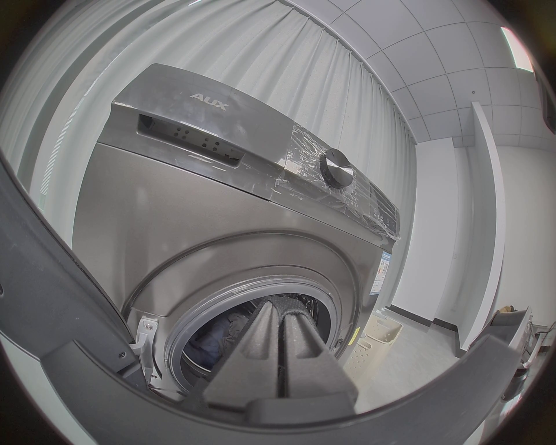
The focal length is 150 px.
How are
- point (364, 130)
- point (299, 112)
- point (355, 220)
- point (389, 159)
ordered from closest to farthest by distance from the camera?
point (355, 220) < point (299, 112) < point (364, 130) < point (389, 159)

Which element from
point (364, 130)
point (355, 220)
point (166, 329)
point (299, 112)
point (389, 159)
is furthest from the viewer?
point (389, 159)

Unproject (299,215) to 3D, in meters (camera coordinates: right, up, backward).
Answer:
(0.027, 0.008, -0.193)

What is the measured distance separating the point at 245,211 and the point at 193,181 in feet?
0.206

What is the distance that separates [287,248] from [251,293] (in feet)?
0.248

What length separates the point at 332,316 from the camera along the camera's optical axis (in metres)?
0.253

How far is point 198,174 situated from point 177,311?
0.160 meters

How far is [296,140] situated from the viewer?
0.183 m

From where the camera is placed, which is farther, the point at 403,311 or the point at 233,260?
the point at 403,311

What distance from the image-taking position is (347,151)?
1.013 m

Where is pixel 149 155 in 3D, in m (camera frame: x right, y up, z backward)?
(-0.127, 0.066, -0.113)

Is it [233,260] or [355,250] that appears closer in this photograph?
[233,260]

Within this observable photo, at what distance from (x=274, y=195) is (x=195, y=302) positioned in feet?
0.525

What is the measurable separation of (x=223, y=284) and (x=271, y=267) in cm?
6.6

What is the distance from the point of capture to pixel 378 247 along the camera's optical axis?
299 mm

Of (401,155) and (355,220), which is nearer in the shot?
(355,220)

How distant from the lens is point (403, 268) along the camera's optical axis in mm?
1720

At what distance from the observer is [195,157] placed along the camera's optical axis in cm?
13.4

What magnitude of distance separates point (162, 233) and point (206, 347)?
38.6cm

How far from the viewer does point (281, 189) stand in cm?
17.6

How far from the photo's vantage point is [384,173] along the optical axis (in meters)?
1.294

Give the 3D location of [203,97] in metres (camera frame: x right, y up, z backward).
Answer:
(-0.083, 0.137, -0.125)

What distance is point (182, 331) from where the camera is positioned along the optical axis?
5.50 inches
